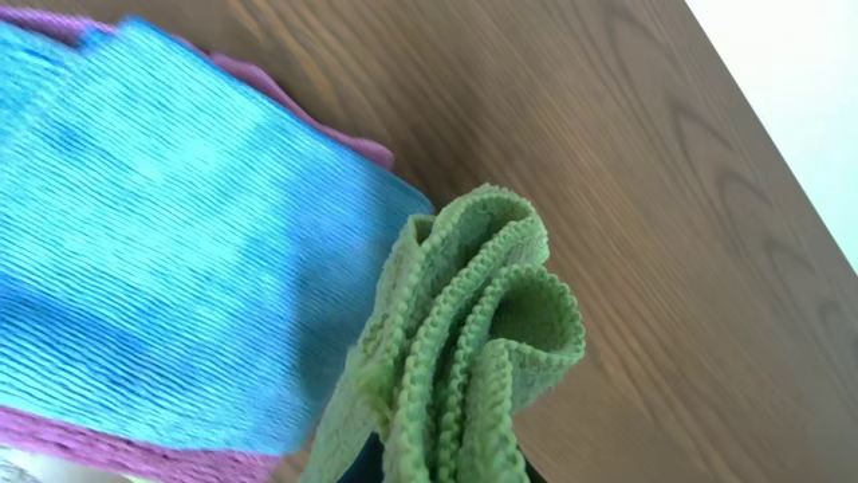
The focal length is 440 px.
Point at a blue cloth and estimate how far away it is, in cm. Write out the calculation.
Pixel: (201, 226)
Endpoints: (215, 67), (215, 448)
Apparent size = 448 - 67 = 381 px
Physical size ~ 13.5 cm
Distance from the camera = focal length * physical size / apparent size = 440 * 13.5 / 381 = 15.6 cm
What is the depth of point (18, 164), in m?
0.133
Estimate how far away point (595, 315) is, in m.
0.343
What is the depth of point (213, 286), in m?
0.157
